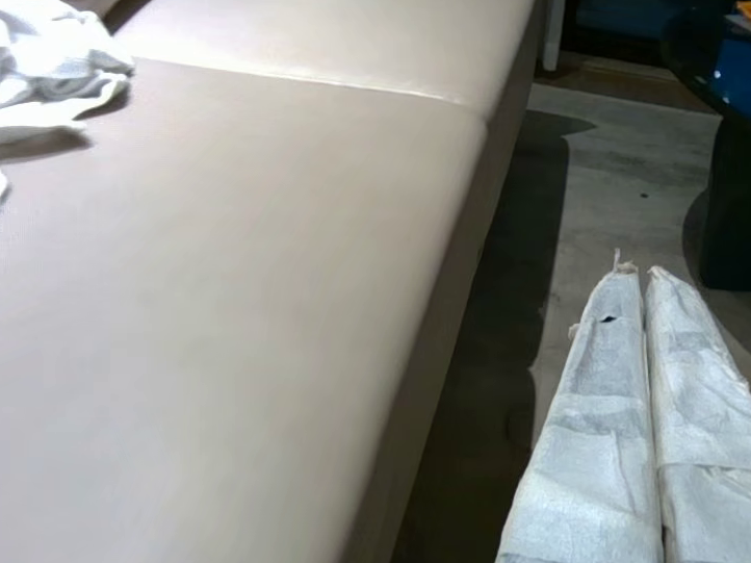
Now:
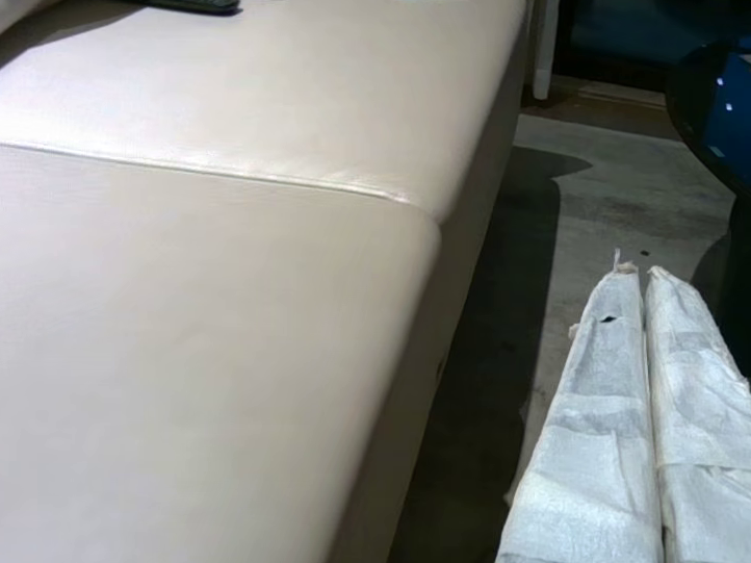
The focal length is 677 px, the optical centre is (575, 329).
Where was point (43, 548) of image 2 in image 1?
[265, 257]
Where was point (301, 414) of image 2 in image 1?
[407, 210]
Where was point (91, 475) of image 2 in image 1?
[282, 227]
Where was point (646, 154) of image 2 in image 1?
[645, 118]
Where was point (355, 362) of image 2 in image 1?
[438, 188]
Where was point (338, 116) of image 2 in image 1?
[400, 46]
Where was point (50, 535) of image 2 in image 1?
[268, 251]
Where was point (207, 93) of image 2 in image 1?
[297, 28]
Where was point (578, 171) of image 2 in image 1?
[584, 130]
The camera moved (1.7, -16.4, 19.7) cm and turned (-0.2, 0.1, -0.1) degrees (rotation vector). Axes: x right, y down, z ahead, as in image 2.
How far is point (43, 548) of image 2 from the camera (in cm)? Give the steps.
In image 1: (265, 257)
Lens distortion: small
With the camera's turn undone = (265, 257) rotated by (0.2, -0.1, 0.1) degrees = (264, 254)
Disparity in y = 254 − 548 = -294 px
Pixels from centre = 254 − 329 = -75 px
Depth = (focal length × move down − pixels from centre × move ahead) / disparity = (677 × (-16.4) − (-75) × 19.7) / (-294) = (-11102.8 − (-1477.5)) / (-294) = -9625.3 / (-294) = 32.7 cm
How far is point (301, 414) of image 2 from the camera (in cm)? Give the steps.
In image 1: (407, 210)
Lens distortion: small
With the camera's turn undone = (407, 210) rotated by (0.2, -0.1, 0.1) degrees = (406, 207)
Disparity in y = 207 − 414 = -207 px
Pixels from centre = 207 − 329 = -122 px
Depth = (focal length × move down − pixels from centre × move ahead) / disparity = (677 × (-16.4) − (-122) × 19.7) / (-207) = (-11102.8 − (-2403.4)) / (-207) = -8699.4 / (-207) = 42.0 cm
